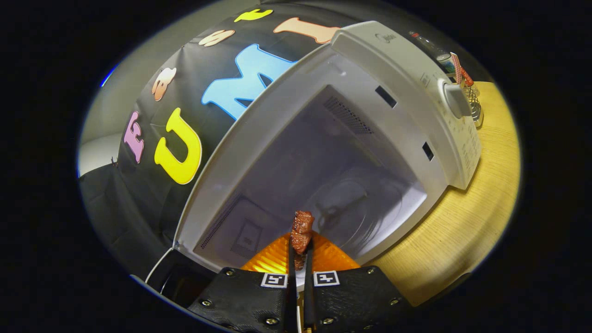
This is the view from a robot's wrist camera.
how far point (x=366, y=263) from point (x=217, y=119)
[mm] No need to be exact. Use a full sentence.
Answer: Point (x=366, y=263) and point (x=217, y=119) are 635 millimetres apart.
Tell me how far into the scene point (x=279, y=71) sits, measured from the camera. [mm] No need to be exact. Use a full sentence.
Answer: Seen from the camera, point (x=279, y=71) lies at a depth of 409 millimetres.
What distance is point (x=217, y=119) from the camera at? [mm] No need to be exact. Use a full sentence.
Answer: In this image, the depth of point (x=217, y=119) is roughly 475 millimetres.
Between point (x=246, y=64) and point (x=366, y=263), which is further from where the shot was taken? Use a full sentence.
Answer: Comparing point (x=246, y=64) and point (x=366, y=263), the more distant object is point (x=246, y=64).
